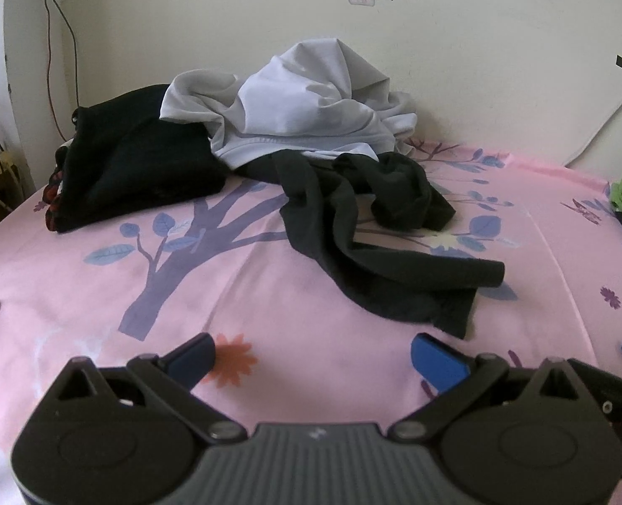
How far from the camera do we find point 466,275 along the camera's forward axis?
0.15m

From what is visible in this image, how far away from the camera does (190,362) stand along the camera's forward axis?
11.4cm

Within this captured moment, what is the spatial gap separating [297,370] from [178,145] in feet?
0.83

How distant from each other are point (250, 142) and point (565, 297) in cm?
32.7

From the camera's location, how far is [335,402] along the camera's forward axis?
139 millimetres

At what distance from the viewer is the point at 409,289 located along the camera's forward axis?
181 mm

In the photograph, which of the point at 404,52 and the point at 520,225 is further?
the point at 404,52

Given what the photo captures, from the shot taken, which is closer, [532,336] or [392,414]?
[392,414]

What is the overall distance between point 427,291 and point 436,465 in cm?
13.8

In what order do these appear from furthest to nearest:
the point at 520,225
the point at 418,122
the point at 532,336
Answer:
the point at 418,122, the point at 520,225, the point at 532,336

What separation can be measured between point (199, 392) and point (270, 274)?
3.69 inches

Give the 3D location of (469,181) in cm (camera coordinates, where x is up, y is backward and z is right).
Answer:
(9.0, -35.3, 19.6)

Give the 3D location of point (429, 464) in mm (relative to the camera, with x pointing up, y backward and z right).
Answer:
(-39, -46, 22)

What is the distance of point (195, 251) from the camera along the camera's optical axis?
22.9 cm

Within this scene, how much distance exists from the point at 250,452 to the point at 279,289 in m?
0.15

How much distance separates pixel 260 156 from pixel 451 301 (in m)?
0.23

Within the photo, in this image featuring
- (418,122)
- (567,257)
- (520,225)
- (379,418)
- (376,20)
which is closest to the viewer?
(379,418)

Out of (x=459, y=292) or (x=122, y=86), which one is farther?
(x=122, y=86)

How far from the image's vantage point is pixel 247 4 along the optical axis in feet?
1.18

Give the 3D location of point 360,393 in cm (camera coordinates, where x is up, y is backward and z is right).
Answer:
(-6.9, -14.3, 2.4)

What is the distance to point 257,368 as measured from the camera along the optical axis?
0.504 ft

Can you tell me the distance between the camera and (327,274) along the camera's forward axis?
0.21 meters

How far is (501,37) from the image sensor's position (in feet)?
1.03
